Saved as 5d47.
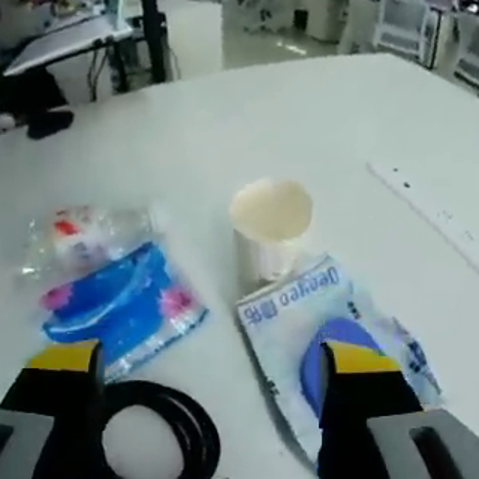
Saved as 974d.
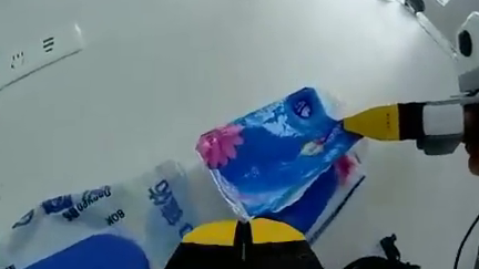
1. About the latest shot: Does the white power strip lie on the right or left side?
left
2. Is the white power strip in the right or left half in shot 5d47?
right
